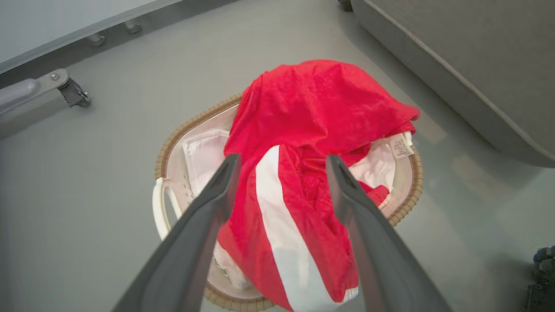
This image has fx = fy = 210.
What's the distance between the surface at column 478, row 54 and the surface at column 115, row 115? No need to be exact. 75 cm
how far away is the surface at column 275, row 49 from the surface at column 414, row 86
No need to be exact. 39 cm
please estimate depth for the surface at column 275, row 49
No need to be exact. 59 cm
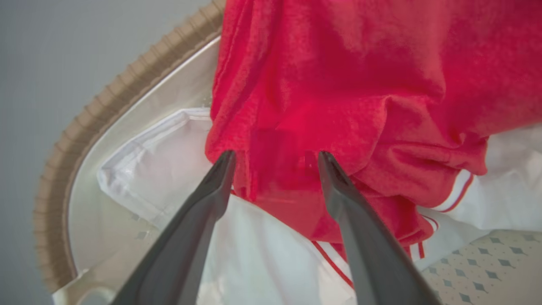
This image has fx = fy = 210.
What's the distance between the surface at column 494, row 271 and the surface at column 154, row 156? No need to be exact. 25 cm
how far away is the surface at column 370, row 233 from the surface at column 97, row 269
No need to be exact. 15 cm
please estimate depth for the surface at column 494, row 271
No need to be exact. 13 cm
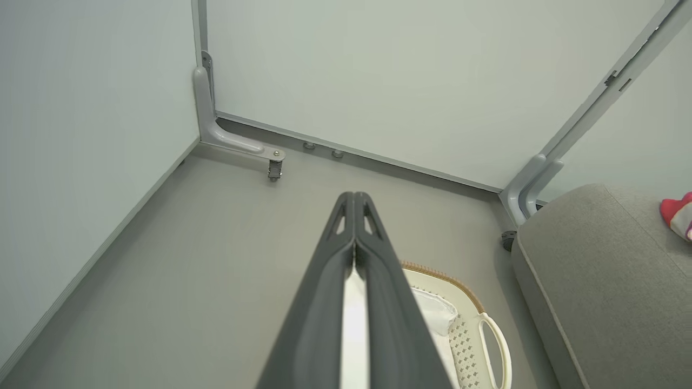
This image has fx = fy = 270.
What's the distance between the surface at column 429, row 226 and the surface at column 107, row 263? No need to be exact. 80 cm
how far away is the surface at column 217, row 139 from the surface at column 143, row 104
No need to be exact. 26 cm
please estimate depth for the surface at column 251, row 87
No need to be exact. 75 cm
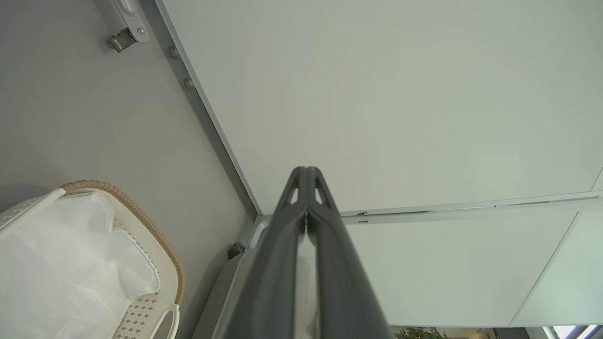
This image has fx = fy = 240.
What's the distance between the surface at column 492, row 188 and the surface at column 562, row 179? No need to be exact. 20 cm
how far away is the surface at column 453, row 69 from the surface at column 165, row 51
No need to be exact. 84 cm
please estimate depth for the surface at column 165, row 51
No need to be exact. 74 cm
